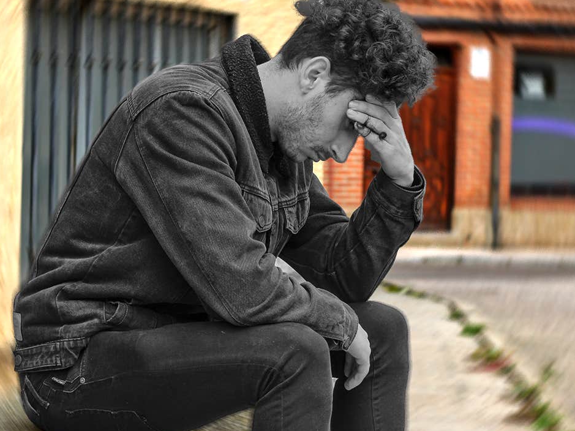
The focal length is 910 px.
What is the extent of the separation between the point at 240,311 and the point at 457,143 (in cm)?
1309

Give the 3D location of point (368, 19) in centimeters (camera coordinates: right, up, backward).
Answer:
(20, 48, -225)

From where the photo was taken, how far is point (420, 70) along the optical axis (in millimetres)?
2318

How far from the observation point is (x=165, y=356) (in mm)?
2148

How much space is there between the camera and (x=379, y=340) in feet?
8.40

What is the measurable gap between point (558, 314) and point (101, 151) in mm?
5870

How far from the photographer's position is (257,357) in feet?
6.95

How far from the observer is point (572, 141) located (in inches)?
635

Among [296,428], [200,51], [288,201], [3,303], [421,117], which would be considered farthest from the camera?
[421,117]

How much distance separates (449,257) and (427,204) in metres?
2.72

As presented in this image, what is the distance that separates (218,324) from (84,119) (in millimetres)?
2564

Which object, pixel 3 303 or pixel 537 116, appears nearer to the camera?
pixel 3 303

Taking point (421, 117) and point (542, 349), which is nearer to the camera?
point (542, 349)

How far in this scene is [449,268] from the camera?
36.1ft

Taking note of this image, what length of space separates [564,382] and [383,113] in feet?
10.0

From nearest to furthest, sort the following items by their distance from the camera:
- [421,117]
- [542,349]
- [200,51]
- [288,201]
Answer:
[288,201]
[200,51]
[542,349]
[421,117]

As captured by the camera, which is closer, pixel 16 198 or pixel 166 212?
pixel 166 212

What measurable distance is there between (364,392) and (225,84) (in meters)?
0.93

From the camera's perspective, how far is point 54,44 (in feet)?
14.1

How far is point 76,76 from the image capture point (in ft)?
14.5

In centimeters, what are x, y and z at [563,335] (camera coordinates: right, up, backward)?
(192, -84, -638)

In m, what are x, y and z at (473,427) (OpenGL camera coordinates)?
(0.79, -0.90, -3.89)

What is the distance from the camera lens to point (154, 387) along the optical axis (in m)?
2.16
